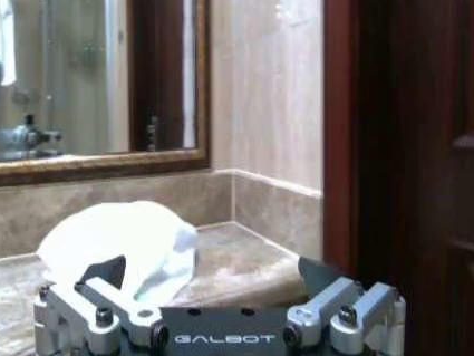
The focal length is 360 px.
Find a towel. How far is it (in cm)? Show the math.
Position in the image: (144, 231)
Edges: (52, 230), (193, 264)
Apparent size = sqrt((193 - 52)^2 + (264 - 230)^2) = 145 px
Real size: about 26.7 cm
Distance = focal length * real size / apparent size = 360 * 26.7 / 145 = 66.3 cm
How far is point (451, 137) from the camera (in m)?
0.620
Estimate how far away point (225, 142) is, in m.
1.051
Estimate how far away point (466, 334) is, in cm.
60.7
